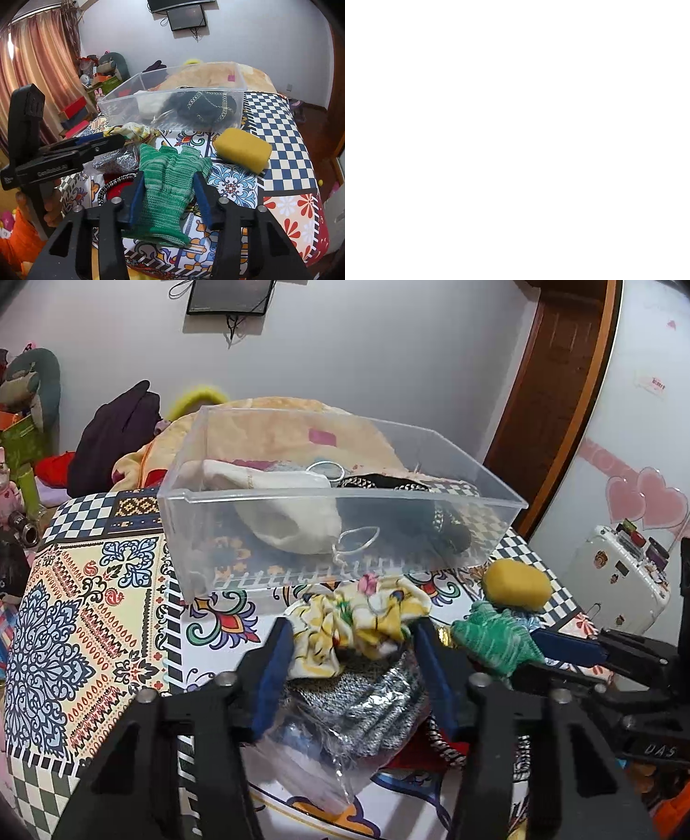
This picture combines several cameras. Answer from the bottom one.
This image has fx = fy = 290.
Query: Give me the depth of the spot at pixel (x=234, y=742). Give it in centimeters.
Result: 5.5 cm
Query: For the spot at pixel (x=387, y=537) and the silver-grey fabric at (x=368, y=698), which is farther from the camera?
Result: The spot at pixel (x=387, y=537)
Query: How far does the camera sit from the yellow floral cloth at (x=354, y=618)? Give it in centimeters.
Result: 11.2 cm
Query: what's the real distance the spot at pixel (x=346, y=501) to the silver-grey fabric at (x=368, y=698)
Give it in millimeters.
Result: 94 mm
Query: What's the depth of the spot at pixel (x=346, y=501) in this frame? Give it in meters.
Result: 0.144 m
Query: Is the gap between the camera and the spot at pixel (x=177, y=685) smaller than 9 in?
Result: Yes
